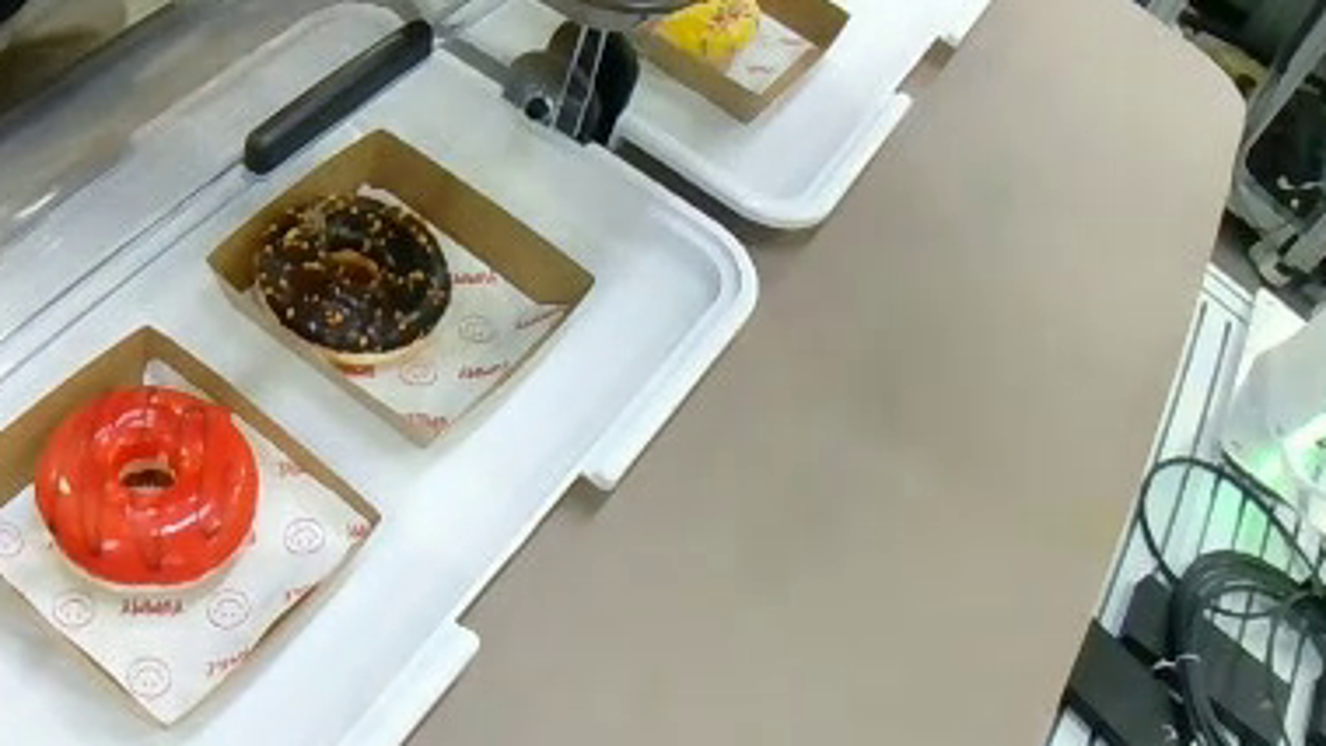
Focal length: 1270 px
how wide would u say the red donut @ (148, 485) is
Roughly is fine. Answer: About 0.09 m
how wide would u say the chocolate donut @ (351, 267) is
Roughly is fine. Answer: About 0.09 m
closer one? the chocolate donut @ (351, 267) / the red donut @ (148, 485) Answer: The red donut
